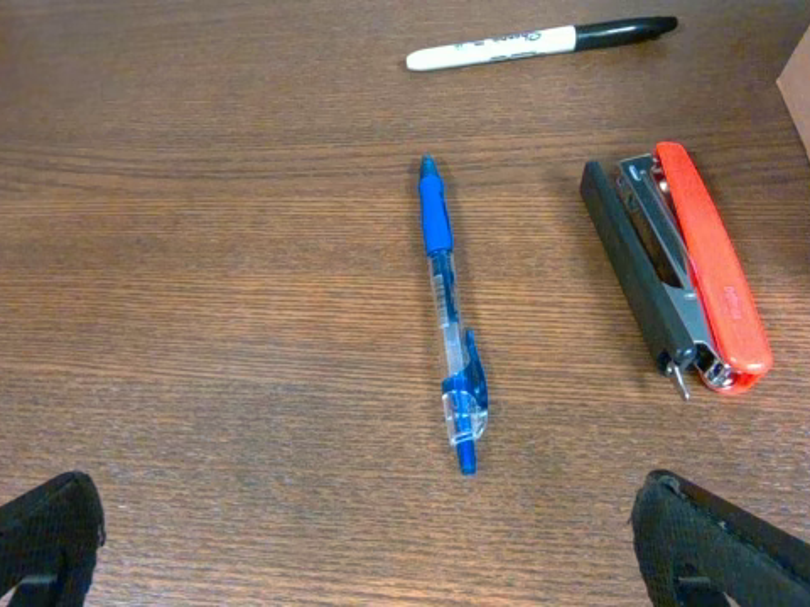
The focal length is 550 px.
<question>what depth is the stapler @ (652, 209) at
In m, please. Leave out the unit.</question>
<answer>0.209</answer>
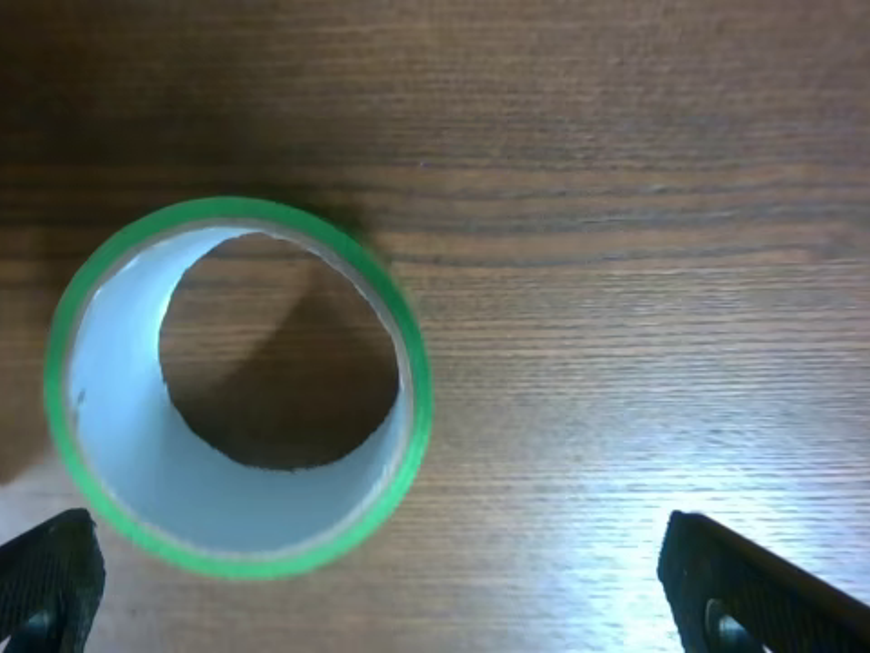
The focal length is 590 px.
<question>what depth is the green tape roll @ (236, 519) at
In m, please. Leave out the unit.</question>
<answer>0.159</answer>
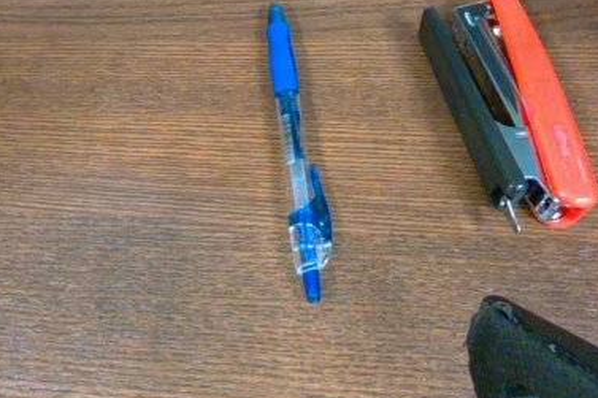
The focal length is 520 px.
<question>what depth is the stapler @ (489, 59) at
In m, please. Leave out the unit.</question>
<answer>0.208</answer>
